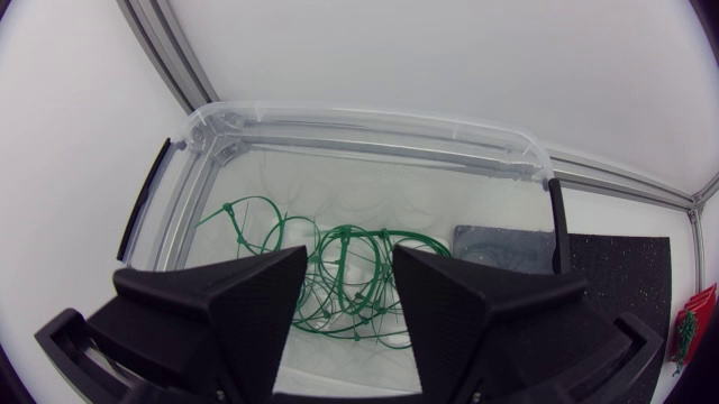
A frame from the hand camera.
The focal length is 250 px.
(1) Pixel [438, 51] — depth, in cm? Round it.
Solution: 23 cm.
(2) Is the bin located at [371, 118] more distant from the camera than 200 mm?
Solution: Yes.
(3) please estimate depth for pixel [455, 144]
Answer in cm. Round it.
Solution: 32 cm.
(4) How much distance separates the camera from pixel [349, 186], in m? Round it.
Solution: 0.35 m.
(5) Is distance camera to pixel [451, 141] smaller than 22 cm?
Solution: No.
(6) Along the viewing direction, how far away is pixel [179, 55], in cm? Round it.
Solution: 24 cm.
